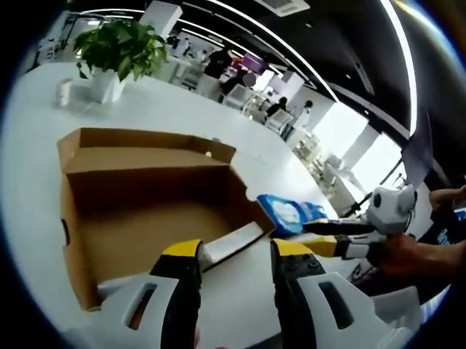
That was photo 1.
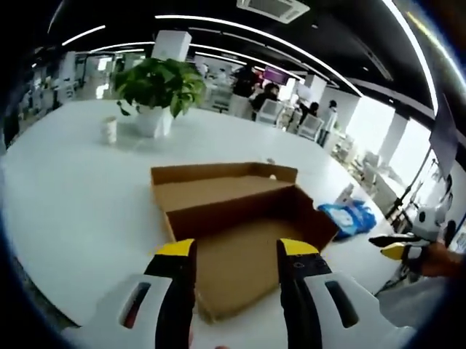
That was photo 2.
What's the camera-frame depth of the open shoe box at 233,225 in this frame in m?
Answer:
0.302 m
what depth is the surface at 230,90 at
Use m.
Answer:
2.790 m
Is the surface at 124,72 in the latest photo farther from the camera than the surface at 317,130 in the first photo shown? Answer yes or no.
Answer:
No
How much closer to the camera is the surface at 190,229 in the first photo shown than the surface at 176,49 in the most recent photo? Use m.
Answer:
3.163 m
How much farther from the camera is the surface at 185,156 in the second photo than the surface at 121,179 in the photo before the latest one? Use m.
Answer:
0.299 m
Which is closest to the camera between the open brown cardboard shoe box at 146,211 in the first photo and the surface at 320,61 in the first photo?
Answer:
The open brown cardboard shoe box at 146,211 in the first photo
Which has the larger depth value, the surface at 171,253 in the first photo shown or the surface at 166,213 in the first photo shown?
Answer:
The surface at 166,213 in the first photo shown
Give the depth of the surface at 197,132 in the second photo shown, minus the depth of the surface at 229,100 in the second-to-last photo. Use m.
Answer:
-1.905 m
